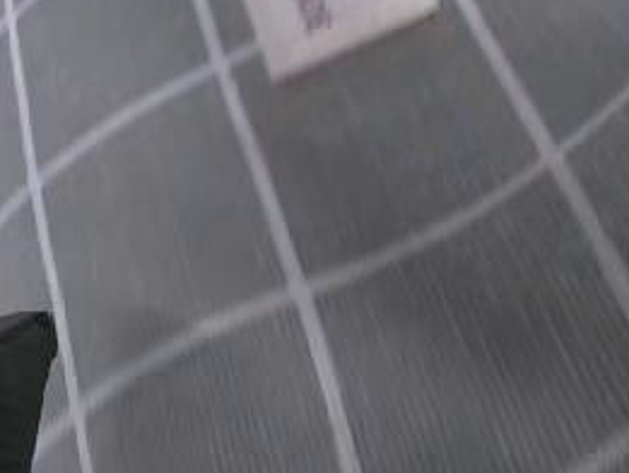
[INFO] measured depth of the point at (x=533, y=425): 3 inches
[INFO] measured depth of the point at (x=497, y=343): 4 inches
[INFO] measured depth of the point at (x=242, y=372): 4 inches
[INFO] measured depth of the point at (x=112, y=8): 6 inches
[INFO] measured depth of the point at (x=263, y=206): 5 inches
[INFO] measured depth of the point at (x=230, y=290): 4 inches
